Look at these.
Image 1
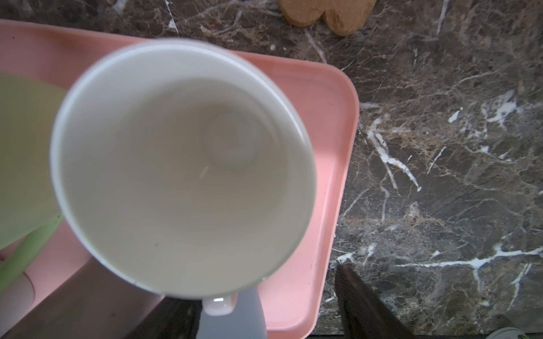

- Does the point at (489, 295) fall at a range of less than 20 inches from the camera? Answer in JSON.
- {"value": true}
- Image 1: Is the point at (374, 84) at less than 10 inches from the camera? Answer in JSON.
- {"value": true}
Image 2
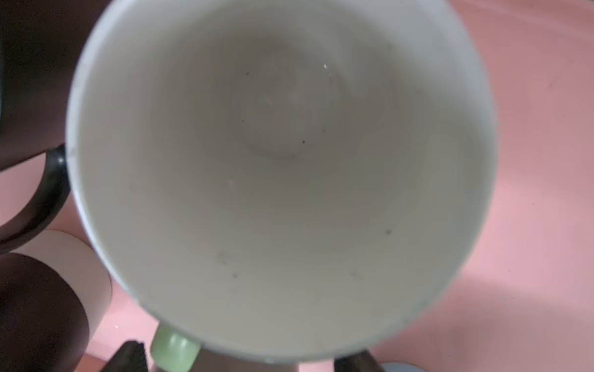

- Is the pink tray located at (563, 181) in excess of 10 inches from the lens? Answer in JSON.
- {"value": false}
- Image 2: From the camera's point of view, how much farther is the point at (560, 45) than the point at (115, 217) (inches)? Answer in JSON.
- {"value_in": 3.2}
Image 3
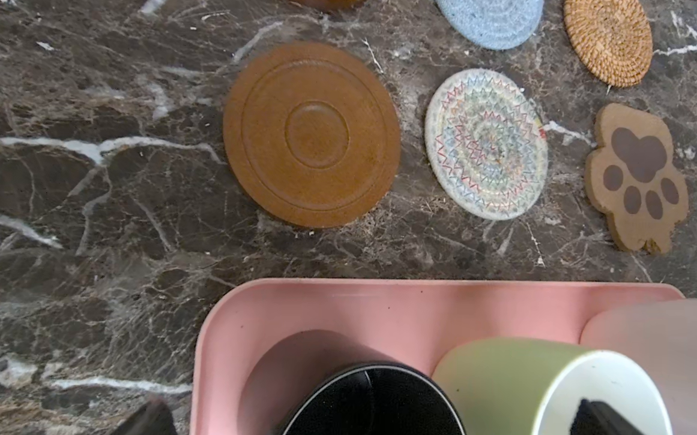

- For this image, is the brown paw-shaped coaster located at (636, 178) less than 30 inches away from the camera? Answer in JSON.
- {"value": true}
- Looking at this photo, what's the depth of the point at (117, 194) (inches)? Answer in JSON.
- {"value_in": 8.6}
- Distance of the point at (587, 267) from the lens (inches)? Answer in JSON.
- {"value_in": 12.2}
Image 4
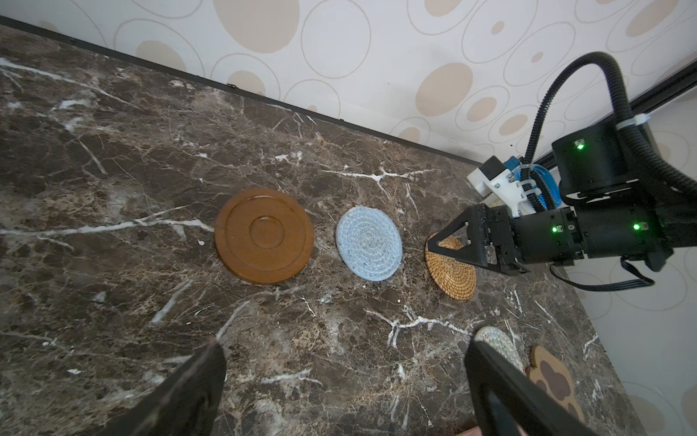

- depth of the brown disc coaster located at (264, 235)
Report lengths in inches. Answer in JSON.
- {"value_in": 11.0}
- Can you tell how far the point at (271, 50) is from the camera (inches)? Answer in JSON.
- {"value_in": 14.1}
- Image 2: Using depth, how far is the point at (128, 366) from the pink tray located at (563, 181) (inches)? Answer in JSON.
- {"value_in": 7.6}
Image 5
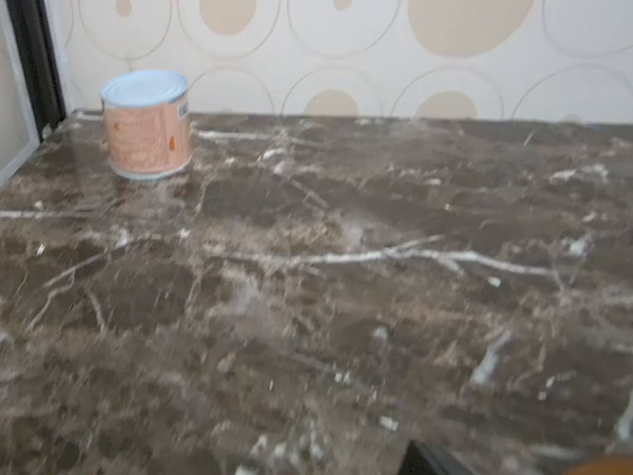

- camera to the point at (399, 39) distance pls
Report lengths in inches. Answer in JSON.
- {"value_in": 19.5}
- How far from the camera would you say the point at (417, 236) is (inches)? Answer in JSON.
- {"value_in": 13.6}
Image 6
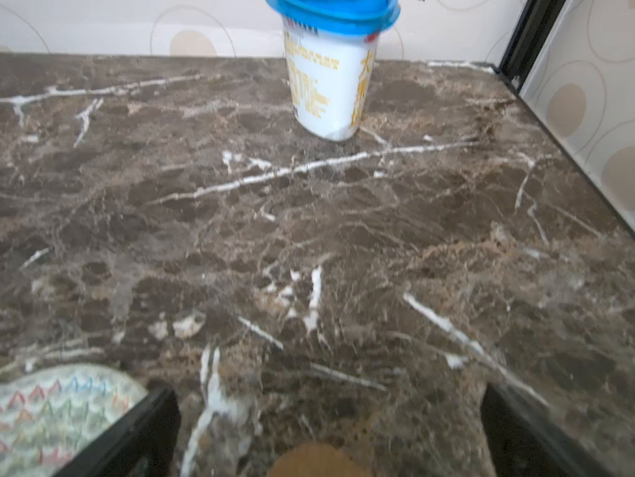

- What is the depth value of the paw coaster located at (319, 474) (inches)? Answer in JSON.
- {"value_in": 5.3}
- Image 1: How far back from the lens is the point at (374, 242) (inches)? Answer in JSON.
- {"value_in": 7.9}
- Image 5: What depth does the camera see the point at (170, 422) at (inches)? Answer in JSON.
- {"value_in": 8.4}
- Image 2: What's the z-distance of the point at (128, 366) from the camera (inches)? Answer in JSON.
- {"value_in": 3.1}
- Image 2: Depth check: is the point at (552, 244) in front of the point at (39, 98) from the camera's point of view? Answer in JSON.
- {"value": false}
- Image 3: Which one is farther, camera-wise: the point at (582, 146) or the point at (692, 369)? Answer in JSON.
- {"value": "point at (582, 146)"}
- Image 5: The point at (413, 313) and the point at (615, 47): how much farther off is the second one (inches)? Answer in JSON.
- {"value_in": 9.0}
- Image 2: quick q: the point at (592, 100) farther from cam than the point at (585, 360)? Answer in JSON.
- {"value": false}
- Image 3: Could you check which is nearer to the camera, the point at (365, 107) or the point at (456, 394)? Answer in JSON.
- {"value": "point at (456, 394)"}
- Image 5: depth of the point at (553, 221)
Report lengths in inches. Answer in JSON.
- {"value_in": 14.7}
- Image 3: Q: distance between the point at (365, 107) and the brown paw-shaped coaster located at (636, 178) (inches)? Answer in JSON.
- {"value_in": 9.8}
